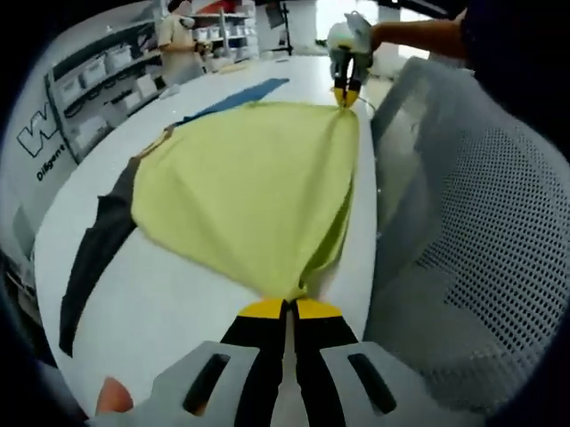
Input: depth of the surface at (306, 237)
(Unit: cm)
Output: 15.3
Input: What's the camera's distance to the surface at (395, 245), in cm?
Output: 14.7
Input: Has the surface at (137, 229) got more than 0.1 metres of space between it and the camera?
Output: yep
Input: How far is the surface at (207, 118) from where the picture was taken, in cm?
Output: 34.4
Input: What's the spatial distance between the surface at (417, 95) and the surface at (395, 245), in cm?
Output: 23.0
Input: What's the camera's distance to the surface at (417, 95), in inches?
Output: 7.6
